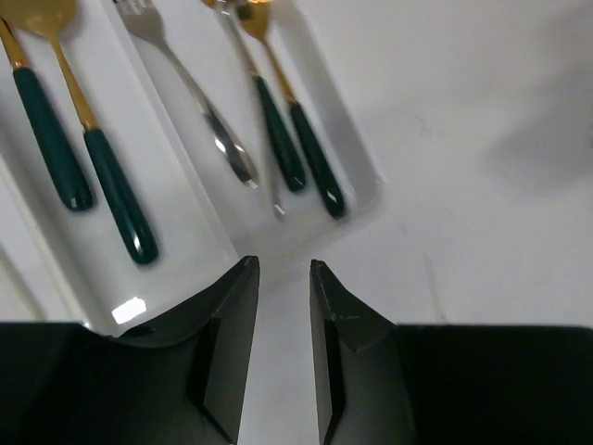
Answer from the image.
Going to the silver fork at column 141, row 16 after the gold spoon at column 44, row 18, would the gripper head right or left? -> Right.
In a horizontally mirrored copy of this shot, the gold spoon at column 44, row 18 sits on which side of the silver fork at column 141, row 16, left or right? -> Right.
If the camera were level and pointing due north, would the white tray at column 106, row 291 be toward the east or west? -> West.
